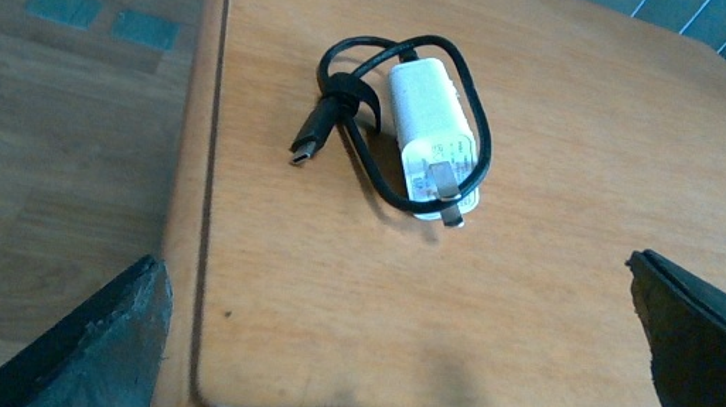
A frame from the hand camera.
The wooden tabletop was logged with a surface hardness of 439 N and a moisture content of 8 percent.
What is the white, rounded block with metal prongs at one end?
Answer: It is a power adapter for plugging into a wall outlet.
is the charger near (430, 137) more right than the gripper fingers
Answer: yes
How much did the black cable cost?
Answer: The photo doesn't show what the black cable cost, so I can't tell.
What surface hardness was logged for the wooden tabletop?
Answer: The wooden tabletop's logged surface hardness was 439 N.
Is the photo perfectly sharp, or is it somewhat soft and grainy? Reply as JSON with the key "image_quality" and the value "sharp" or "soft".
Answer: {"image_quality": "soft"}
